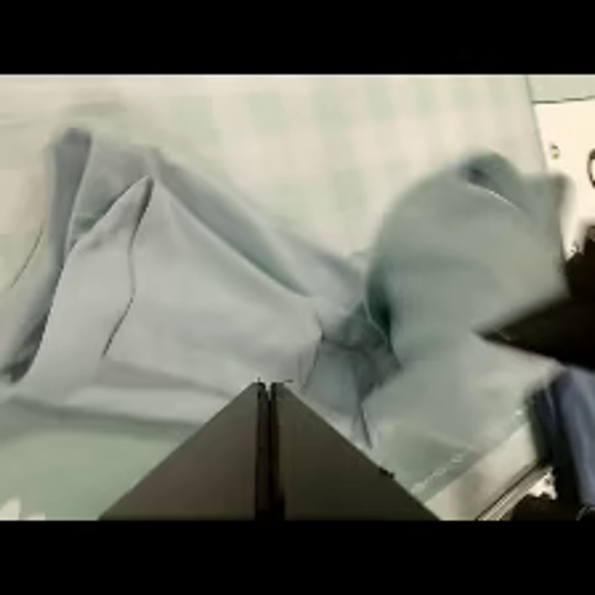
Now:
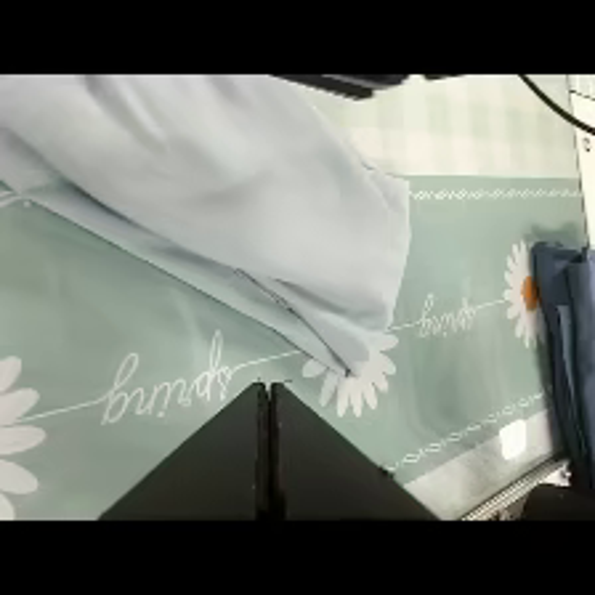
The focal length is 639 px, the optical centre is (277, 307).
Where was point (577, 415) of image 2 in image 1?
[558, 425]
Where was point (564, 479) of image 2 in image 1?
[548, 485]
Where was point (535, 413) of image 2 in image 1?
[517, 429]
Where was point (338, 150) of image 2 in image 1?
[306, 247]
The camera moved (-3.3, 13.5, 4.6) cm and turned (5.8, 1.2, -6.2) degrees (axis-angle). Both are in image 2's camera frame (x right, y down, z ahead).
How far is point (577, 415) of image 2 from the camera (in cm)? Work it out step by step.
Same point in image 1: (558, 425)
Lens distortion: small
Corrected for the turn = (558, 425) rotated by (-5.8, -1.2, 6.2) degrees = (531, 522)
Parallax in y = 522 − 415 = 107 px
Pixels from centre = 522 − 307 = 215 px
Depth = (focal length × move down − pixels from centre × move ahead) ÷ parallax = (639 × 13.5 − 215 × 4.6) ÷ 107 = (8626.5 − 989) ÷ 107 = 7637.5 ÷ 107 = 71.4 cm
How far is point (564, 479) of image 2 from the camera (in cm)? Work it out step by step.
Same point in image 1: (548, 485)
Lens distortion: small
Corrected for the turn = (548, 485) rotated by (-5.8, -1.2, 6.2) degrees = (517, 584)
Parallax in y = 584 − 479 = 105 px
Pixels from centre = 584 − 307 = 277 px
Depth = (focal length × move down − pixels from centre × move ahead) ÷ parallax = (639 × 13.5 − 277 × 4.6) ÷ 105 = (8626.5 − 1274.2) ÷ 105 = 7352.3 ÷ 105 = 70.0 cm
